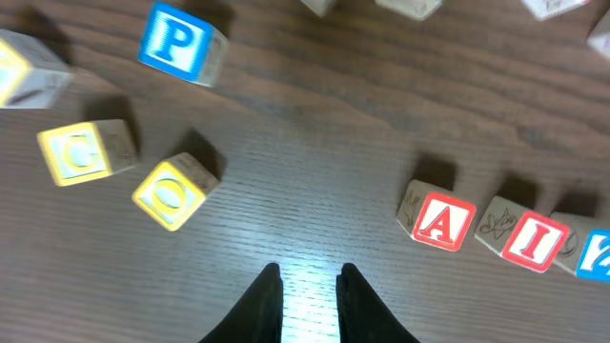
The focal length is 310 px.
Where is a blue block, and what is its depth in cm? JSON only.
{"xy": [594, 266], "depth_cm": 17.6}
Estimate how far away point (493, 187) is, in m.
0.20
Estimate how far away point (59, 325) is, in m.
0.22
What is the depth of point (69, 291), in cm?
21.1
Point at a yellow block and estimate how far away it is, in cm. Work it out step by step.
Pixel: (72, 148)
Edges: (46, 161), (104, 146)
Size in the image = sqrt((104 - 46)**2 + (161 - 146)**2) = 60 px
Actual size ~ 3.2 cm
Distance = focal length * actual size / size in the image = 310 * 3.2 / 60 = 16.5 cm
